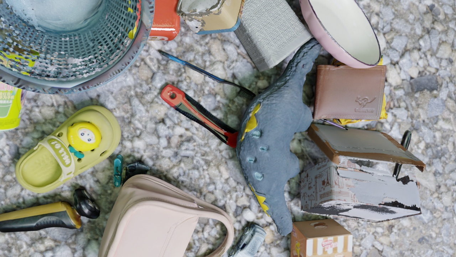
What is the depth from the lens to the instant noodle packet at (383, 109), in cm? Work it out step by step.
Edge pixels: (382, 55), (382, 119)
Actual size across the line of sight ~ 12.3 cm
Size in pixels = 119 - 55 = 64 px
Focal length ~ 330 px
Distance from the camera = focal length * actual size / size in pixels = 330 * 12.3 / 64 = 63.4 cm
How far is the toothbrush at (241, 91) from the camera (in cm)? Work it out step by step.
Edge pixels: (159, 50), (254, 97)
Actual size across the line of sight ~ 19.1 cm
Size in pixels = sqrt((254 - 159)**2 + (97 - 50)**2) = 106 px
Distance from the camera = focal length * actual size / size in pixels = 330 * 19.1 / 106 = 59.5 cm
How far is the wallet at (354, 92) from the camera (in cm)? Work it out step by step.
Edge pixels: (315, 92), (384, 92)
Actual size across the line of sight ~ 12.5 cm
Size in pixels = 384 - 315 = 69 px
Distance from the camera = focal length * actual size / size in pixels = 330 * 12.5 / 69 = 59.8 cm
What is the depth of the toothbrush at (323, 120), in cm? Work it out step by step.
Edge pixels: (258, 92), (347, 129)
Actual size across the line of sight ~ 18.3 cm
Size in pixels = sqrt((347 - 258)**2 + (129 - 92)**2) = 96 px
Distance from the camera = focal length * actual size / size in pixels = 330 * 18.3 / 96 = 62.9 cm
